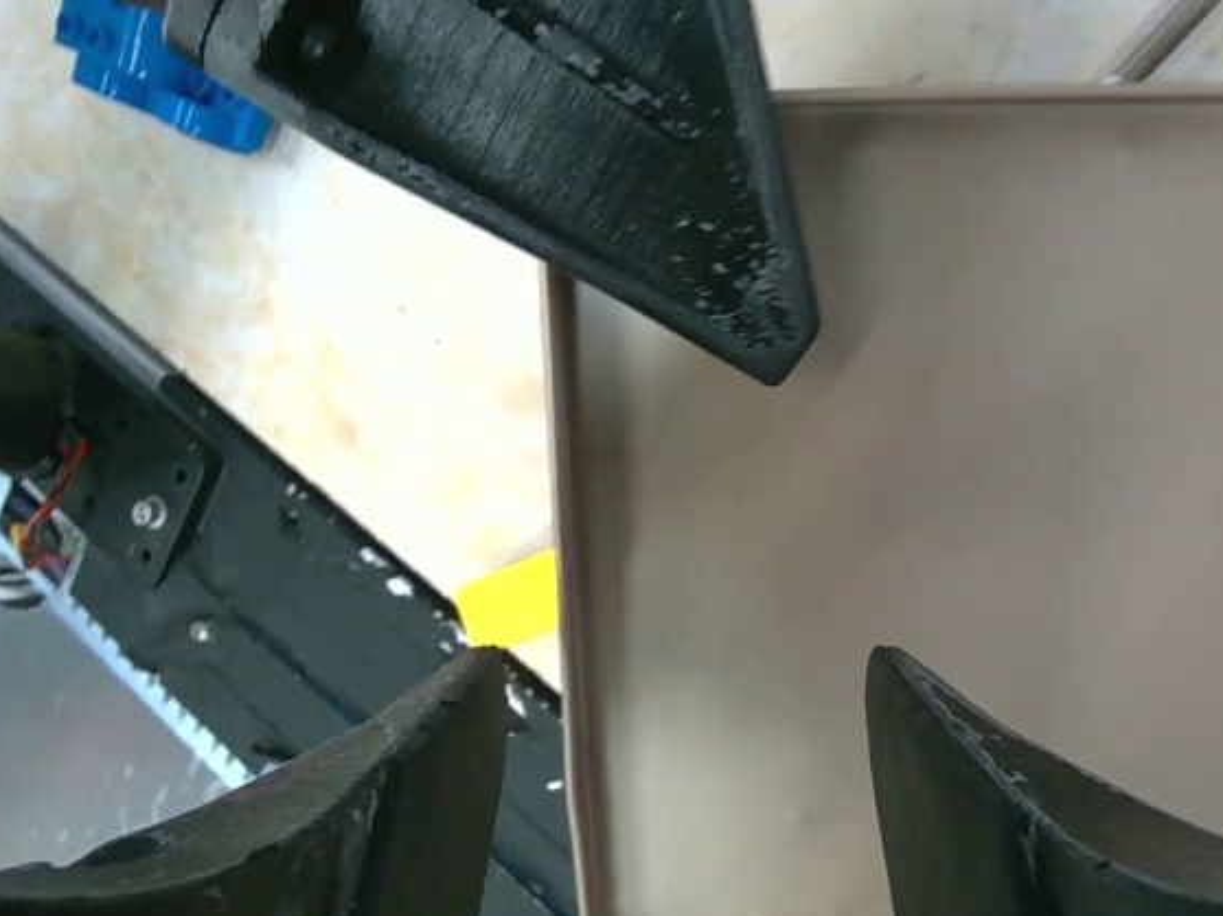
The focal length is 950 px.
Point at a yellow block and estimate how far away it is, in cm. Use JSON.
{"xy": [509, 601], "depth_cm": 31.6}
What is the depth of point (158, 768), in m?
0.412
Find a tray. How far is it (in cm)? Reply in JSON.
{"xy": [1186, 459], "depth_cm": 16.3}
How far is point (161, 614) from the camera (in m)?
0.402
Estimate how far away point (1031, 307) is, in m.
0.158
